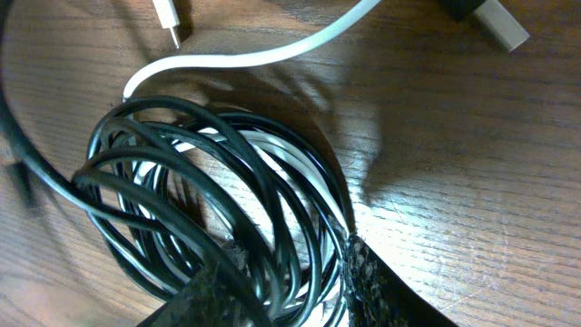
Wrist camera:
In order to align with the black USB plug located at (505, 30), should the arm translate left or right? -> Right
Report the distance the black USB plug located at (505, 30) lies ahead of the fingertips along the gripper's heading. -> Approximately 1.3 centimetres
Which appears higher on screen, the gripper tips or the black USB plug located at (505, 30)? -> The black USB plug located at (505, 30)
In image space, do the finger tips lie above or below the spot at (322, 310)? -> Above
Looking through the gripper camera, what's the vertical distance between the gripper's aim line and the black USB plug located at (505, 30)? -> Up 7.1 centimetres
